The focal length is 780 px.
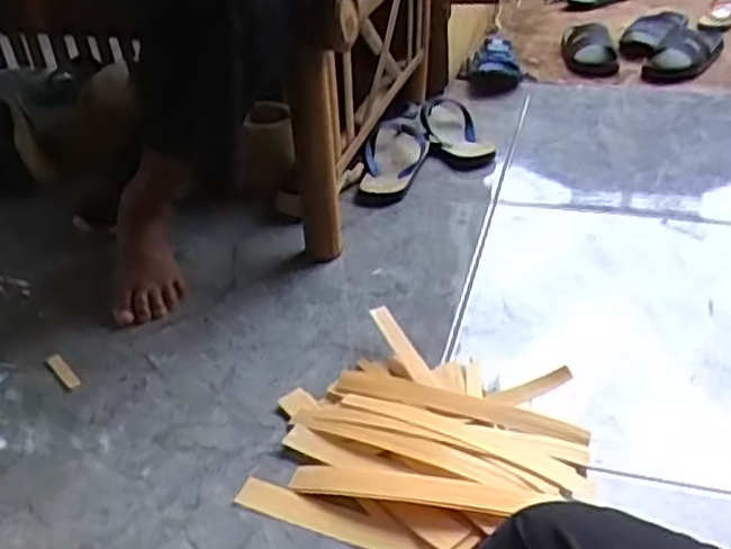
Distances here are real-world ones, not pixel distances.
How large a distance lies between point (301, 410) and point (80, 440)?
240 mm

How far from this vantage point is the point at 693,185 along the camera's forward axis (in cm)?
125.7

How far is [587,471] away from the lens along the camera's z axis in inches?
29.69

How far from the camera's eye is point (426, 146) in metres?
1.348

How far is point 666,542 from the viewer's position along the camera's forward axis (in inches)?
18.76

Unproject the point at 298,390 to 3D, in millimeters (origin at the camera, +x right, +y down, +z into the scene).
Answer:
(-74, 129, 865)

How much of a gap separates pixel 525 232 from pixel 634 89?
2.122 ft

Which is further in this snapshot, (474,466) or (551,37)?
(551,37)

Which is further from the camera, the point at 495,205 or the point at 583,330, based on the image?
the point at 495,205

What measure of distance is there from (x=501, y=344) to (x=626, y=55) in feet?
3.641

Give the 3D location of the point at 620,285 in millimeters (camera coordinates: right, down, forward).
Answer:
(333, 14, 1021)

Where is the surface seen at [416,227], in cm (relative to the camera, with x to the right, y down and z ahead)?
(7.8, -7.1, 119.5)

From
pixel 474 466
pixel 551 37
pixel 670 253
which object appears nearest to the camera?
pixel 474 466

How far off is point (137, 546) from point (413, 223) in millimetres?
643

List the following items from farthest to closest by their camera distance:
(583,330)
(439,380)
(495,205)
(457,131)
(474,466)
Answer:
(457,131), (495,205), (583,330), (439,380), (474,466)

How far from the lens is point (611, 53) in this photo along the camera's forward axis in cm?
176.6

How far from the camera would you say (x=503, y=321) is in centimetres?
97.1

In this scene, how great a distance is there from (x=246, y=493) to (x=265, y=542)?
63 millimetres

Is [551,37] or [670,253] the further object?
[551,37]

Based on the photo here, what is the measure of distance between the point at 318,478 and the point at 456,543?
0.513 feet

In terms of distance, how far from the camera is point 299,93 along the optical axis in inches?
37.74

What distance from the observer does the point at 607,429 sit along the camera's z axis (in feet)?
2.682

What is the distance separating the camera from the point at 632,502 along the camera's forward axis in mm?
725
